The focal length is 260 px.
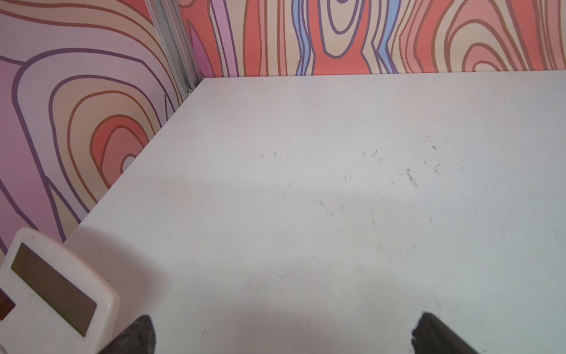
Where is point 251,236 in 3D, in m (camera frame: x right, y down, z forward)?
(-0.026, 0.047, 0.220)

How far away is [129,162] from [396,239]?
0.37 metres

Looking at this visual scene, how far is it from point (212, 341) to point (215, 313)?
0.054 ft

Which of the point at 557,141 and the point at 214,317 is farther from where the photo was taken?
the point at 557,141

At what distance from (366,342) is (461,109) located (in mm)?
277

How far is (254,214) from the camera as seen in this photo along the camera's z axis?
0.23m

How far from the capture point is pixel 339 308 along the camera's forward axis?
0.17 m

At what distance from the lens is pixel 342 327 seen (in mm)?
163

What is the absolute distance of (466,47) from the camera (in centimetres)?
38.5

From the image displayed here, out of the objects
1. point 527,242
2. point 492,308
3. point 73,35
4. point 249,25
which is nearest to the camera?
point 492,308

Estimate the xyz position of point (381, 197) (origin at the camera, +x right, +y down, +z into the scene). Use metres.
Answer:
(0.088, 0.017, 0.232)

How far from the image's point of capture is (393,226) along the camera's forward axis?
0.21 m

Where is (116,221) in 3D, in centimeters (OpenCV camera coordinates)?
(-16.0, 4.0, 24.9)

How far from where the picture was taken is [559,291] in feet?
0.53

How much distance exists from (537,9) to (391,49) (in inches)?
6.98

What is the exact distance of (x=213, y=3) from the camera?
42.2 centimetres

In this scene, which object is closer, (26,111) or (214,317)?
(214,317)

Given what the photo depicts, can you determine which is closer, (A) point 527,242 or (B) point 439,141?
(A) point 527,242

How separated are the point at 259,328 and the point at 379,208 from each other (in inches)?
5.13

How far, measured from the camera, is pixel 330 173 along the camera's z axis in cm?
26.1

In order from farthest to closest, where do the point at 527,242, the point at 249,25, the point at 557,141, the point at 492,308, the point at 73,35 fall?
the point at 249,25, the point at 73,35, the point at 557,141, the point at 527,242, the point at 492,308

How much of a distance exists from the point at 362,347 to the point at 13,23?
1.287 ft

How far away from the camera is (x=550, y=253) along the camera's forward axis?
0.18 meters
